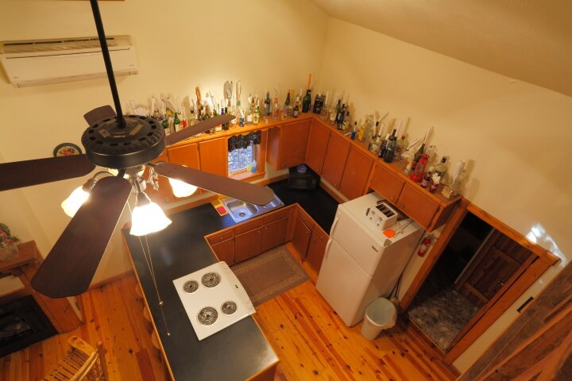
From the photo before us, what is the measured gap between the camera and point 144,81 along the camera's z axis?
267 centimetres

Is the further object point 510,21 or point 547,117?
point 547,117

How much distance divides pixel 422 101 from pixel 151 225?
2453 millimetres

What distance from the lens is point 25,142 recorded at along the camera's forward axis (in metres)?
2.43

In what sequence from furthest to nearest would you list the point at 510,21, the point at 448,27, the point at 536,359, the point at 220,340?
the point at 220,340, the point at 448,27, the point at 510,21, the point at 536,359

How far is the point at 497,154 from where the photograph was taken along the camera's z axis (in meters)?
2.31

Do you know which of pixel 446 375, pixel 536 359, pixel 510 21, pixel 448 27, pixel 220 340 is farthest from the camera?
pixel 446 375

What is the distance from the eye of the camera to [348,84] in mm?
3367

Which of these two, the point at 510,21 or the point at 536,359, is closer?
the point at 536,359

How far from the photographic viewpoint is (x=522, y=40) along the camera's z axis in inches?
55.6

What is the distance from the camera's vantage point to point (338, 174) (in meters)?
3.55

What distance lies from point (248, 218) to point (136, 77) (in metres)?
1.87

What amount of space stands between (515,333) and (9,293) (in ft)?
12.1

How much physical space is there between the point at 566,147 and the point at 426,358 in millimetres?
2484

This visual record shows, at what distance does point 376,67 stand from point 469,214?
2.39m

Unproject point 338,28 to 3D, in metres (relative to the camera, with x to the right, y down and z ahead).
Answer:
(0.55, -1.70, 3.29)

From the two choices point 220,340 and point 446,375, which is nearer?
point 220,340

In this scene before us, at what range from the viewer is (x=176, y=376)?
2.32 metres

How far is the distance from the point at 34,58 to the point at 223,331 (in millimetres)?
2423

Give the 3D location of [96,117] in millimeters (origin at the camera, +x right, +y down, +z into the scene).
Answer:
(-791, -307, 1306)

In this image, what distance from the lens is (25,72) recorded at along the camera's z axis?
2.11m

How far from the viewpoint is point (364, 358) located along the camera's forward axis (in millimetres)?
3295

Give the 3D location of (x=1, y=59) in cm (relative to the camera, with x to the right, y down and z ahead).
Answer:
(-184, -85, 203)
